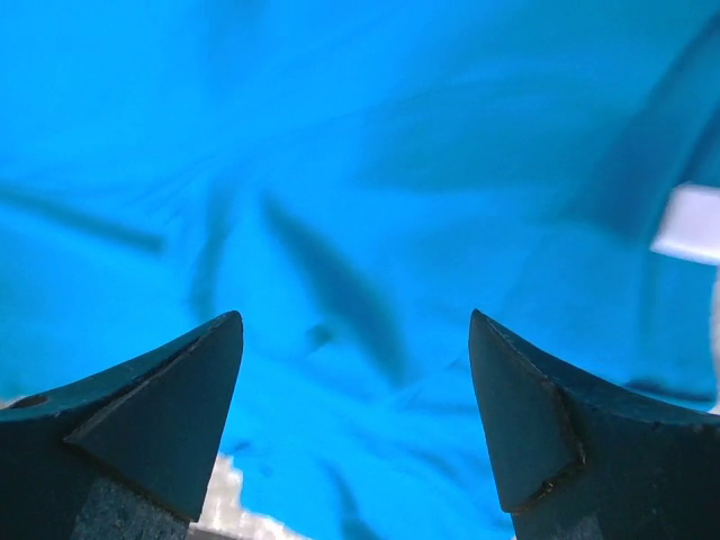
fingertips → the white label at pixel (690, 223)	0.126 meters.
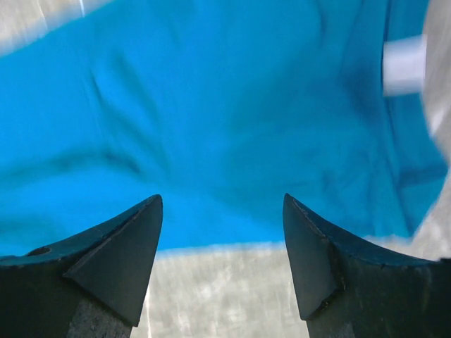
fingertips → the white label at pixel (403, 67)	0.154 meters.
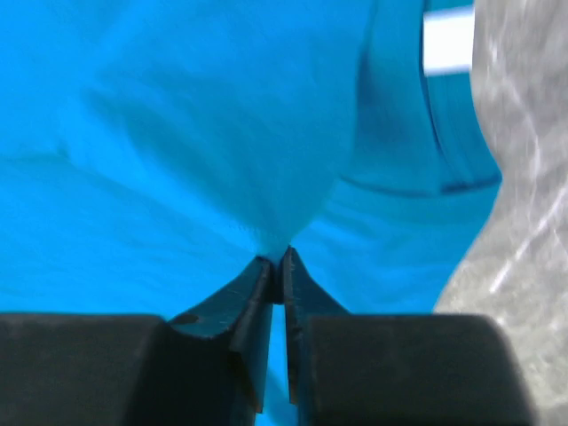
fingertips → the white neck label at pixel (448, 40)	0.143 meters.
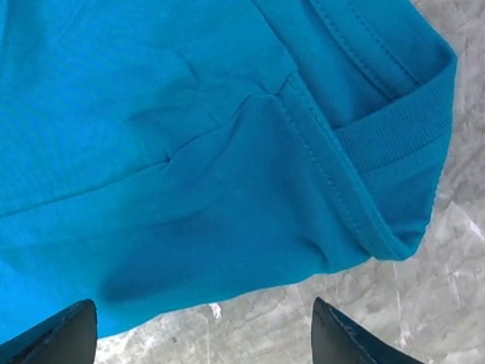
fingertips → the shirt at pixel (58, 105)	0.077 meters.
